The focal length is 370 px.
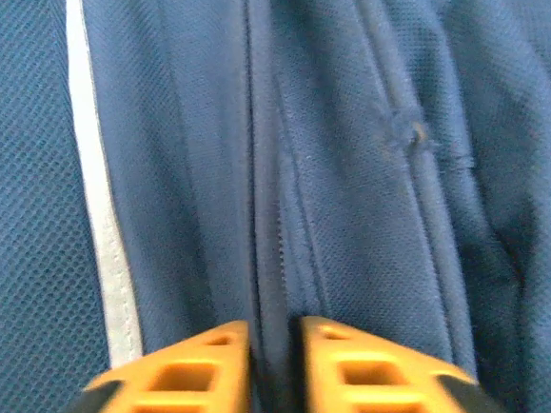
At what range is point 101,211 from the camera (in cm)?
10.0

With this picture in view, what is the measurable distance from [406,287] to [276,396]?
39 mm

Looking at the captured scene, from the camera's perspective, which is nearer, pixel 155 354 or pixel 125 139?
pixel 155 354

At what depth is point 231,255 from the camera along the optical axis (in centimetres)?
9.8

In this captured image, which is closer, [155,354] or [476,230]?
[155,354]

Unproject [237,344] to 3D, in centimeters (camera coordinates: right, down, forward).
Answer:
(-0.8, 2.8, 7.6)

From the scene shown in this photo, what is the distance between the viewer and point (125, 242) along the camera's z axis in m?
0.10

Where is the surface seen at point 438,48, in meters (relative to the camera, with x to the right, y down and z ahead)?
(0.042, -0.041, 0.094)

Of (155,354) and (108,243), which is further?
(108,243)

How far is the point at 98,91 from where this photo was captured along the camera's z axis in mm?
102

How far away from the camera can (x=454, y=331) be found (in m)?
0.09

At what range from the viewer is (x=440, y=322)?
0.09m

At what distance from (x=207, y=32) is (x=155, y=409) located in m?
0.09

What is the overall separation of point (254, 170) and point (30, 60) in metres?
0.08

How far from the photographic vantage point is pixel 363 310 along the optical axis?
9.5 centimetres

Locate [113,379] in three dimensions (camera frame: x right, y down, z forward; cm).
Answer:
(-2.8, 3.0, 6.5)

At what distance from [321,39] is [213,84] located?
3.1cm

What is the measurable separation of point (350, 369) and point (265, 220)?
0.111 feet

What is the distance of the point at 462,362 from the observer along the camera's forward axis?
88 millimetres

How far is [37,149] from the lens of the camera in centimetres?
10.5

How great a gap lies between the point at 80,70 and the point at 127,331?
7.3 cm
